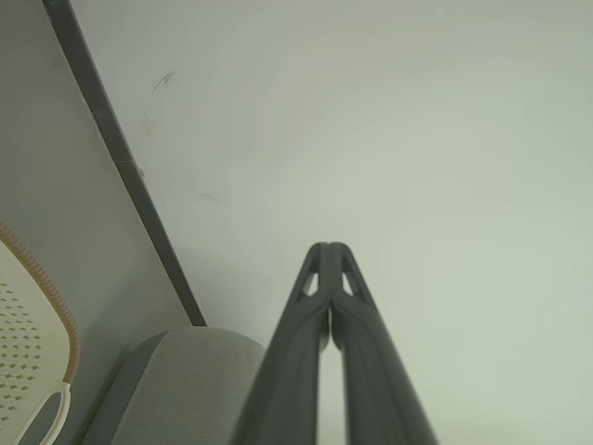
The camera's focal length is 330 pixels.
Check which of point [487, 429] and point [20, 217] is farther from the camera.
Answer:
The more distant is point [487, 429].
Could you estimate how far point [522, 426] is from the camera?
Answer:
That's 1.195 m.
Any idea how far point [20, 217] is from point [497, 247]?
Answer:
Estimated: 1.022 m.
Could you estimate how far point [365, 127] is from the camera?
Answer:
I'd estimate 0.697 m.
Compute the norm of the vector from point [487, 429] to point [365, 127].
Answer:
About 1.343 m, straight-line.
What's the distance to point [545, 3] from the camera position?
Answer:
Close to 0.542 m.
is point [444, 76] nearer to camera compared to point [497, 247]
Return a boolean.
Answer:
True
